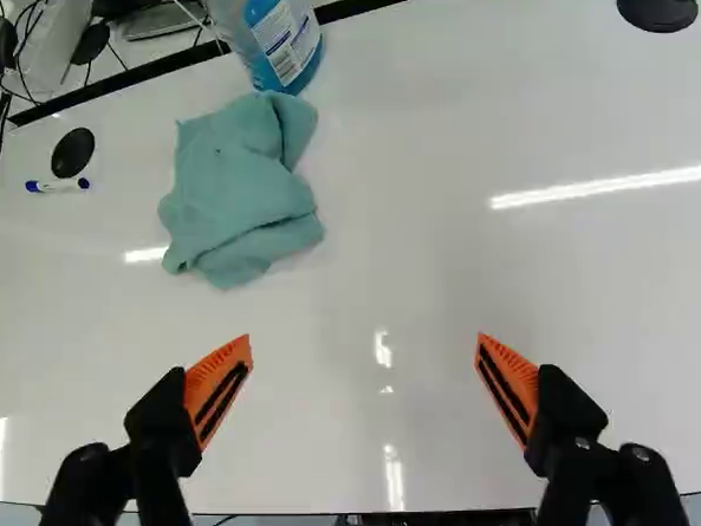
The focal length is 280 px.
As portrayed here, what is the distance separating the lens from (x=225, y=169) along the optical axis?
0.315 metres

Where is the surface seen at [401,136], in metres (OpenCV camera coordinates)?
(0.061, -0.152, 0.345)

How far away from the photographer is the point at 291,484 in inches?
10.79

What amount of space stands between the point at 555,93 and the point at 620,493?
379mm

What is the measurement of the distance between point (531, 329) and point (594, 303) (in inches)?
2.49

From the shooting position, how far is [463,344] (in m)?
0.273

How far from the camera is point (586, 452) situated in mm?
92

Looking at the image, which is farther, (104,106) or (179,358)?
(104,106)

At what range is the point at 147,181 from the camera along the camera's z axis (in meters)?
0.414

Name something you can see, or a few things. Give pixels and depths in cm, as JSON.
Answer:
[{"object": "blue-capped marker", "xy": [57, 186], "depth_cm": 44.1}, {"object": "green towel", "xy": [240, 192], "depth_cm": 30.9}, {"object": "black disc", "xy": [72, 154], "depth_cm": 46.1}, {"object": "spray bottle", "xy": [280, 38], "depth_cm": 32.8}]

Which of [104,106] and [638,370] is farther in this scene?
[104,106]

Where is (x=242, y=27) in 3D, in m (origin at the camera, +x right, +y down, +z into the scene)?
(-0.111, -0.243, 0.304)

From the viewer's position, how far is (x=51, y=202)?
0.448 metres

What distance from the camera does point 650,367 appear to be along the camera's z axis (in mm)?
234

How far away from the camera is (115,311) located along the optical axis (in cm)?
37.3

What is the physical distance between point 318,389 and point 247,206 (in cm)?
20.9

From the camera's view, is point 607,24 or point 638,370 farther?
point 607,24

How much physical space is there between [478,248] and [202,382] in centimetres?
27.0
